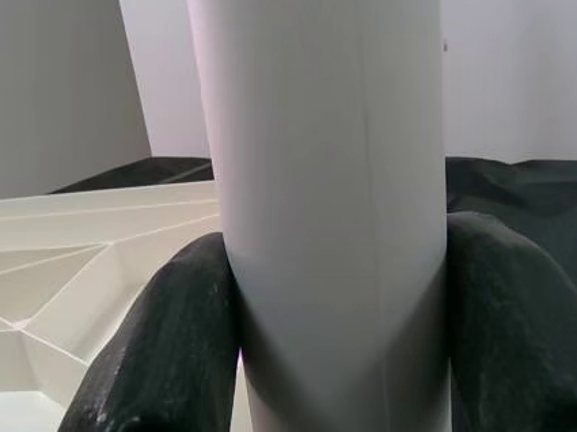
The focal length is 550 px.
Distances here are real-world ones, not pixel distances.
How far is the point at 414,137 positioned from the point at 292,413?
44 millimetres

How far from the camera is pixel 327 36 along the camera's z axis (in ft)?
0.217

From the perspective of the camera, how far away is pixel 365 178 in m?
0.070

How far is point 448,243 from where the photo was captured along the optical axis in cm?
8.2

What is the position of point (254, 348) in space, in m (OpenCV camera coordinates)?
(-0.005, 0.020, 0.083)

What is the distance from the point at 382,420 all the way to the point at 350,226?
0.097ft

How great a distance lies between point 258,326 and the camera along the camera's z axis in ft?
0.264

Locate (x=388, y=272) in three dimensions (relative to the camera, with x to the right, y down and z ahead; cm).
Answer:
(1.3, 0.7, 7.3)

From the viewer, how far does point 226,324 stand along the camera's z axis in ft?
0.258

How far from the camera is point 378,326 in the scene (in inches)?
2.93

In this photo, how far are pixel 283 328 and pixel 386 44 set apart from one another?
41 millimetres

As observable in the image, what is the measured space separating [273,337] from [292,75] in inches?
1.45

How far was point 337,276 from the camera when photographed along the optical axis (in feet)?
0.239

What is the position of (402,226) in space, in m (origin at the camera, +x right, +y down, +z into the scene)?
(0.015, 0.001, 0.073)

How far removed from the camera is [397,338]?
76 millimetres

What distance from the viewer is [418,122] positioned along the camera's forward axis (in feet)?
0.236

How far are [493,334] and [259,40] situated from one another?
0.046 m

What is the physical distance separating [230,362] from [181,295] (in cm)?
1.4
